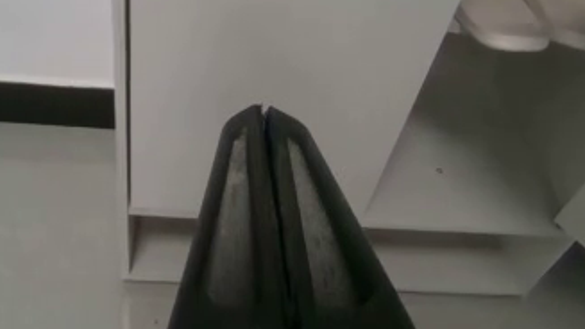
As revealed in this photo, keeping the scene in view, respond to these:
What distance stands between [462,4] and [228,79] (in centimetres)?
25.6

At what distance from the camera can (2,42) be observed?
2.680ft

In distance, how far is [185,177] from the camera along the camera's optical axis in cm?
60.1

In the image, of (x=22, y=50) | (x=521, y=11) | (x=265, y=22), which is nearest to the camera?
(x=265, y=22)

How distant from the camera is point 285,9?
0.475 metres

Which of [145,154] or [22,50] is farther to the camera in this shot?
[22,50]

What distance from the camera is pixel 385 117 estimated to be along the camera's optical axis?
58.4cm

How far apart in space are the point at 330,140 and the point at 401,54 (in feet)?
0.366

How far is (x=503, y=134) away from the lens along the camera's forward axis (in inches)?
35.06

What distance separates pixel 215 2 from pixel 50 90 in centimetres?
52.3

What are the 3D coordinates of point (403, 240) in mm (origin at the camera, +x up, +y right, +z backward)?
(-110, 158, -892)

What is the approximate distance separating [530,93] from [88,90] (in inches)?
25.97

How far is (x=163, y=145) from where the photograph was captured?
1.850 ft

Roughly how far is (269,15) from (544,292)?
653mm

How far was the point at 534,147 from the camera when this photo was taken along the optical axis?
88.3 centimetres

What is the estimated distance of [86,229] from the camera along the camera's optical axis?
0.806 m

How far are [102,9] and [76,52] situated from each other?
95 millimetres

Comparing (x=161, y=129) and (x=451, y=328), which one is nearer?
(x=161, y=129)

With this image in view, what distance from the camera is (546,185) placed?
0.843 metres

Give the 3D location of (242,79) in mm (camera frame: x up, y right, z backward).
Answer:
(76, -46, -521)

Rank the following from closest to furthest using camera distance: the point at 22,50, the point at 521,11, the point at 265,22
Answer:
the point at 265,22 → the point at 521,11 → the point at 22,50

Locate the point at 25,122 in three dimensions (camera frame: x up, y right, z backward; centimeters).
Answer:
(6.9, -43.5, -90.9)

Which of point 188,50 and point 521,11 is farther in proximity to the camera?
point 521,11
